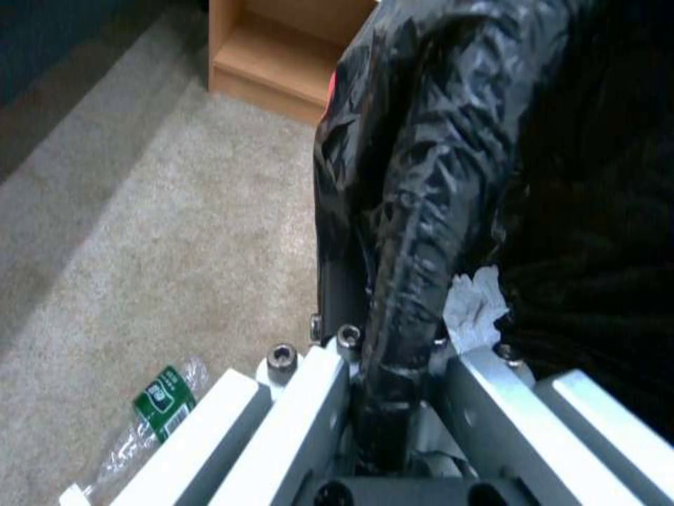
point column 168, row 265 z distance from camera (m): 0.58
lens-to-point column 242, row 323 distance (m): 0.56
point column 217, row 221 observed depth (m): 0.66
